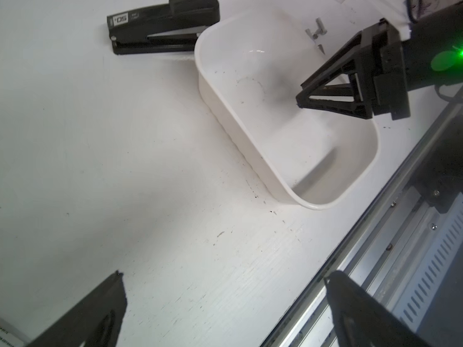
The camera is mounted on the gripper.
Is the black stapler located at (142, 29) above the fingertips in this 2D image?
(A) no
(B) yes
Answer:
B
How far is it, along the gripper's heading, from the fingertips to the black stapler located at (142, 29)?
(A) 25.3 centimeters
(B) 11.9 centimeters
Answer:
A
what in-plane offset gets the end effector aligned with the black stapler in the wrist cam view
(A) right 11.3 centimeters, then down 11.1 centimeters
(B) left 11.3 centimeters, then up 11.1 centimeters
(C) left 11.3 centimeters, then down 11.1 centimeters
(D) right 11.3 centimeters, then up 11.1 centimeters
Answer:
B
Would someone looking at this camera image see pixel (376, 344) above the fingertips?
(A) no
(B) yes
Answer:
A
